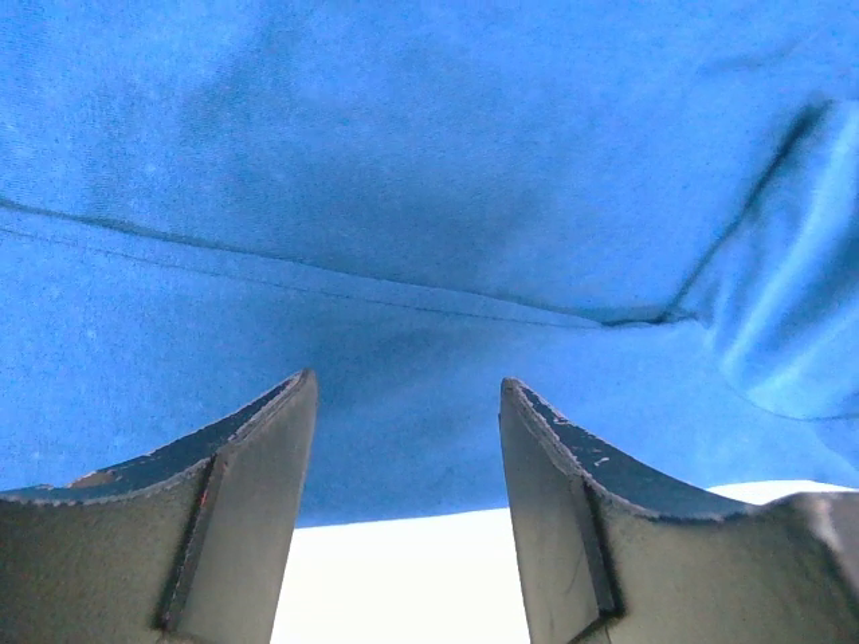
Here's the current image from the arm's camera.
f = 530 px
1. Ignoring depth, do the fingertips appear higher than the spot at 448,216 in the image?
no
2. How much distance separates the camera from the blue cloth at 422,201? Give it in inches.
7.5
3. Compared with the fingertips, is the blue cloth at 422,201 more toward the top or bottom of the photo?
top
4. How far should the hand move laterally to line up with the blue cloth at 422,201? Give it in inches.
0.1 to the right
